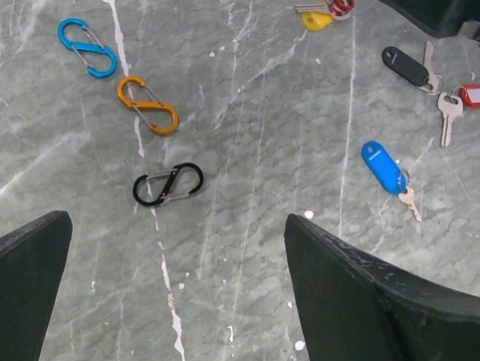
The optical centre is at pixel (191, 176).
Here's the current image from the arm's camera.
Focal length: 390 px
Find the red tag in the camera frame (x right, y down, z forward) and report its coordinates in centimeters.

(26.2, -7.6, 35.7)

